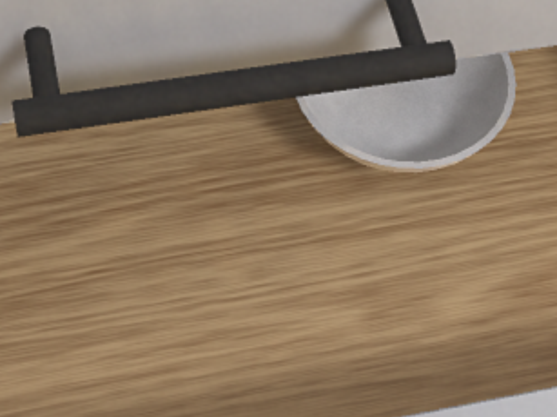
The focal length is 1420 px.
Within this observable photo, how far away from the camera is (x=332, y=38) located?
0.464m

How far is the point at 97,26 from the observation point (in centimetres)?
43.5

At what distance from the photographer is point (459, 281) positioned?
0.556 metres

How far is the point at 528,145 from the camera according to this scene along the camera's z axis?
593 mm
